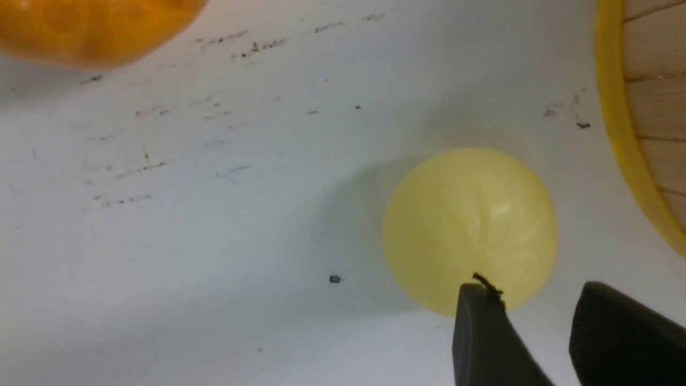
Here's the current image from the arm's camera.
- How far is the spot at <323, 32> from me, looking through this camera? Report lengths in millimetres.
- It's roughly 165 millimetres from the lens.
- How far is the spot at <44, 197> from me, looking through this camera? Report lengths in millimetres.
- It's roughly 172 millimetres from the lens.
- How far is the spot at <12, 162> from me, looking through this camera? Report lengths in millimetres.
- It's roughly 170 millimetres from the lens.
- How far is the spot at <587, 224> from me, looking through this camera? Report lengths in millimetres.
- It's roughly 176 millimetres from the lens.
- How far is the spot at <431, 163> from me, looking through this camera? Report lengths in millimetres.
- It's roughly 153 millimetres from the lens.
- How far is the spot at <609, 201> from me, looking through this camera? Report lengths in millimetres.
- It's roughly 175 millimetres from the lens.
